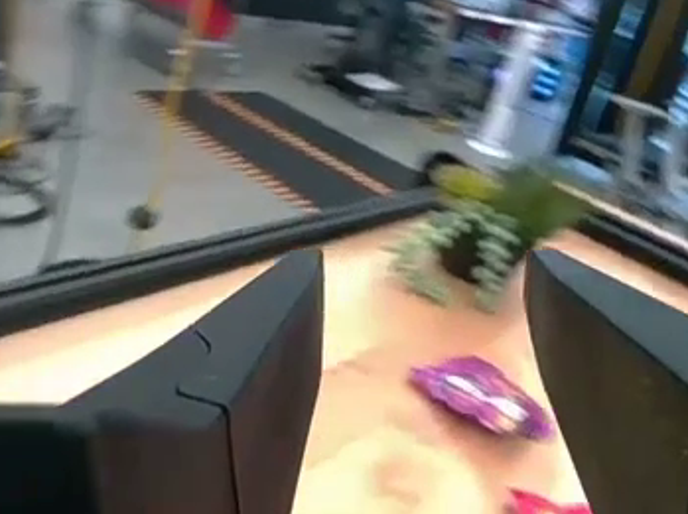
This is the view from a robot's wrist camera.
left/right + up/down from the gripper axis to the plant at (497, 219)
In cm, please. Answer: Aligning the claw with the plant at (497, 219) in the end effector's frame takes 8.7 cm to the right and 15.5 cm down.
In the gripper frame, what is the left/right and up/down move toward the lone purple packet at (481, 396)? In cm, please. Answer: Move the gripper 5.1 cm to the right and 19.3 cm down.
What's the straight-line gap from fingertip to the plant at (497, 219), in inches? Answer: Around 16.2 in to the plant at (497, 219).
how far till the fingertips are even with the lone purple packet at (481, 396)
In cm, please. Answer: 20.5 cm from the fingertips.
